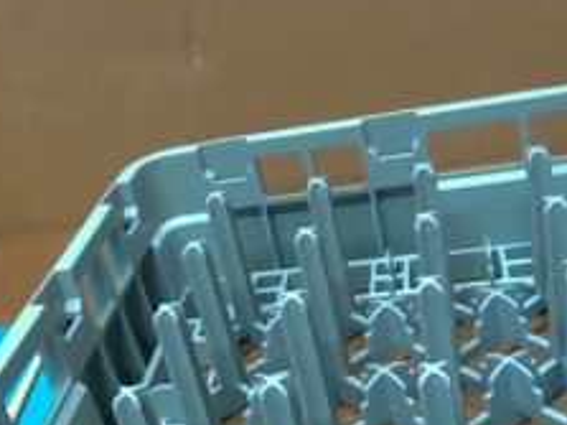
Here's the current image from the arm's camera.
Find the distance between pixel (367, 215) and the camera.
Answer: 483 millimeters
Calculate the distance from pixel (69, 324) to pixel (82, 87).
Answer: 305 millimeters
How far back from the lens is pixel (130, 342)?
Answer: 423 millimeters
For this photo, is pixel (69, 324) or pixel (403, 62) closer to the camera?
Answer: Pixel (69, 324)
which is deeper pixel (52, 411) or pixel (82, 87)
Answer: Pixel (82, 87)
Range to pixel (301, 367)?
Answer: 335 millimeters
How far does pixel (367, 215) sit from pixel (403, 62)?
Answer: 160 millimeters
